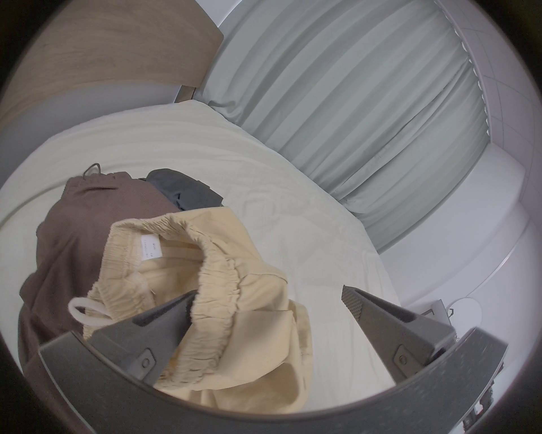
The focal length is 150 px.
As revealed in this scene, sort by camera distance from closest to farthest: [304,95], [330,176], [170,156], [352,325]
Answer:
1. [170,156]
2. [352,325]
3. [304,95]
4. [330,176]

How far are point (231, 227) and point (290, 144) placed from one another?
1.049m

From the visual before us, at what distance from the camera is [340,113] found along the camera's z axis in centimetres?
84.5

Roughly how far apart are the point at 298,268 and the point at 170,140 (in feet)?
1.681

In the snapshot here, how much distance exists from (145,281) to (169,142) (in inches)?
15.36

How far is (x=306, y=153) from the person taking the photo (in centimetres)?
107.6

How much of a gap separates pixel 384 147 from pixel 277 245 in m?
1.287

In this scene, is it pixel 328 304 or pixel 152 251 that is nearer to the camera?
pixel 152 251

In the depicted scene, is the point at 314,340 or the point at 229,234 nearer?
the point at 229,234

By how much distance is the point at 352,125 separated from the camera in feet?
2.938

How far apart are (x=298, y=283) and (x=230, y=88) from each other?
1110 millimetres

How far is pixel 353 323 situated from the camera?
346 millimetres

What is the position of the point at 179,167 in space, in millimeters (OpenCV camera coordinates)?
(-221, -122, 311)

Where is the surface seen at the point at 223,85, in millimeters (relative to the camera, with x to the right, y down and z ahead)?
(-293, -827, 701)

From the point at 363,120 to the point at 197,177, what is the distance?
3.932 ft

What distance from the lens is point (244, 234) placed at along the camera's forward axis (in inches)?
7.82

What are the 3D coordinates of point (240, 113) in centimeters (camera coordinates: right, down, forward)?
(-21.2, -72.5, 88.2)

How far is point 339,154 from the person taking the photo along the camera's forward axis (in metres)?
1.077

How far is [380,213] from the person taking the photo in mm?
1429

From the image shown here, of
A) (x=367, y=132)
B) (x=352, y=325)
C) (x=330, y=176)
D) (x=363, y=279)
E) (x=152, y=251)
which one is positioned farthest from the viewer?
(x=330, y=176)

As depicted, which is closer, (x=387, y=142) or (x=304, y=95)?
(x=304, y=95)

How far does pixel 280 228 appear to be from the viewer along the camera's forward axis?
42.5 centimetres

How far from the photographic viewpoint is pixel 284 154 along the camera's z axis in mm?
1096
